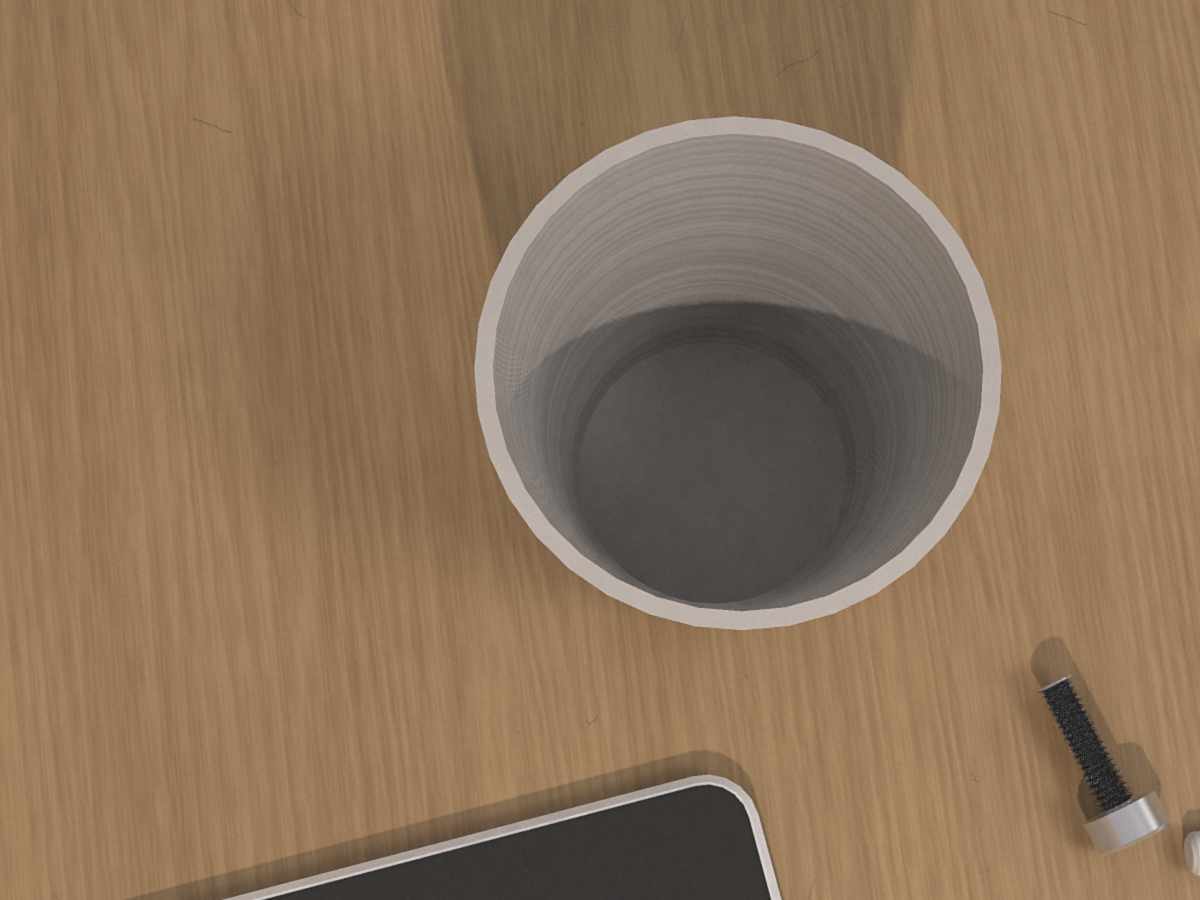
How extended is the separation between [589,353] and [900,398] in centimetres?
6.1

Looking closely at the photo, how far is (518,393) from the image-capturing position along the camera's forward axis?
386 mm

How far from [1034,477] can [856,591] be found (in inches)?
4.42

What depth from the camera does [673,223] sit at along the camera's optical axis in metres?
0.402

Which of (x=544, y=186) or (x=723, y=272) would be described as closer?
(x=723, y=272)

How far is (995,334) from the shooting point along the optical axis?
36.5 cm

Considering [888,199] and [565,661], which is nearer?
[888,199]

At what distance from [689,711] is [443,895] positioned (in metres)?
0.061

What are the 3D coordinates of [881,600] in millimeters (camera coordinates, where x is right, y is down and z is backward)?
(57, 30, -452)

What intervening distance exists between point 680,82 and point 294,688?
150mm

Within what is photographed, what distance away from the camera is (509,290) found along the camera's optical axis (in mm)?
368

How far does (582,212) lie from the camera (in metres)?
0.378

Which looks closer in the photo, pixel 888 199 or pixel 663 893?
pixel 888 199

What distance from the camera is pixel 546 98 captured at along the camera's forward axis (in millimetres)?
473

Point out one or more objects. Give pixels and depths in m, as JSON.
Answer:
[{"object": "bolt", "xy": [1117, 803], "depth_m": 0.434}]

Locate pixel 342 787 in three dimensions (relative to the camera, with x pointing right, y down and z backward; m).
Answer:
(-0.051, 0.067, -0.445)

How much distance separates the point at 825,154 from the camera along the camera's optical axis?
14.65 inches

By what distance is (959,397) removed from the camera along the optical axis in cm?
37.6
